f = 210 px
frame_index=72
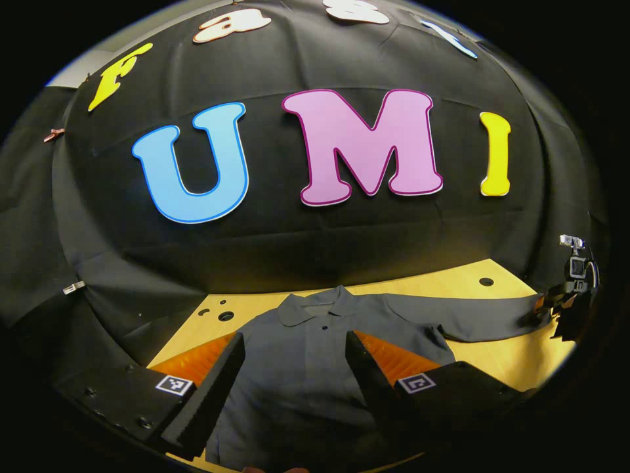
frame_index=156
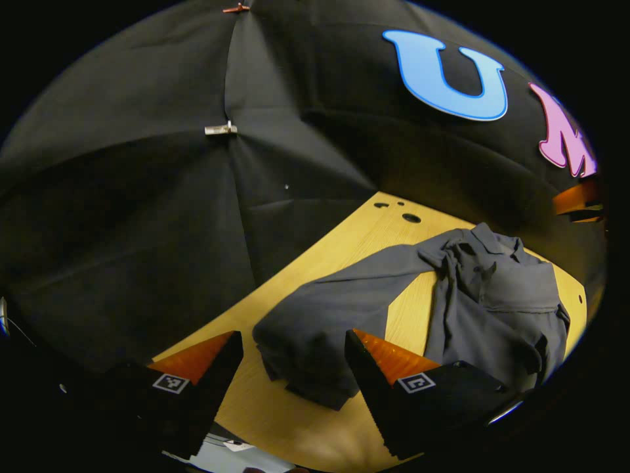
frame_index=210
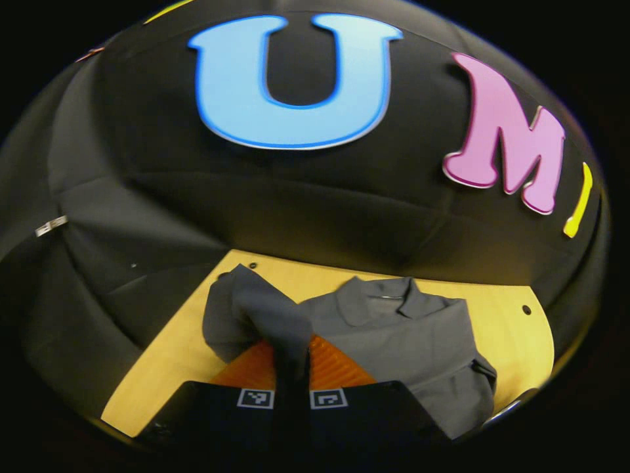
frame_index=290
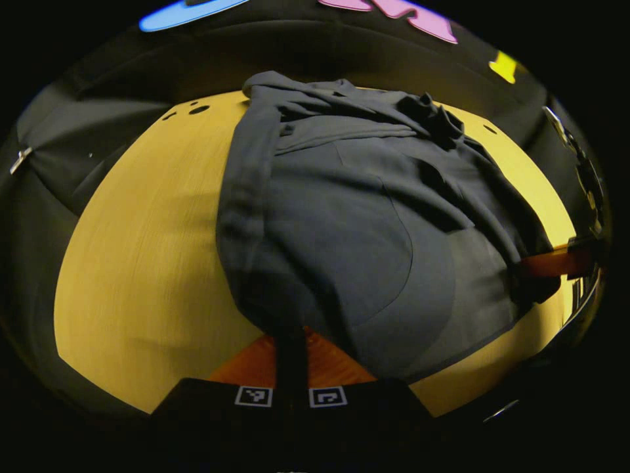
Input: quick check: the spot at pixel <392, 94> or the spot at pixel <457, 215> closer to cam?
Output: The spot at pixel <457, 215>
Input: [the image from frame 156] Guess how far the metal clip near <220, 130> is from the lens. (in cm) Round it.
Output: Approximately 45 cm
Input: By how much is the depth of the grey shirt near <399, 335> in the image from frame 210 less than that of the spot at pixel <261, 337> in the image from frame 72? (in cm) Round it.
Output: 10 cm
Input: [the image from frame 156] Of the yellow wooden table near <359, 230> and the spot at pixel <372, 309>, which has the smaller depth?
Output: The spot at pixel <372, 309>
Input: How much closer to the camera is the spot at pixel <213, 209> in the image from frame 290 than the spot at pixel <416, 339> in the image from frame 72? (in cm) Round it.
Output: 18 cm
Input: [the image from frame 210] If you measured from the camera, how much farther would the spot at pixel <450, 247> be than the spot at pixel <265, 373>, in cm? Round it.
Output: Approximately 32 cm
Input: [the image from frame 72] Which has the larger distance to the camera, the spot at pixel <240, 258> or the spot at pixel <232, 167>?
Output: The spot at pixel <240, 258>
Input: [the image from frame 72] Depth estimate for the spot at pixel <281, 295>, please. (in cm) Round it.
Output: Approximately 66 cm
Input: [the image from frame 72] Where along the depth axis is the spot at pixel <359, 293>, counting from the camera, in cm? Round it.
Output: Approximately 61 cm
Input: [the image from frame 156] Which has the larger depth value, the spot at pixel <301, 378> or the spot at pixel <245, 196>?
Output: The spot at pixel <245, 196>
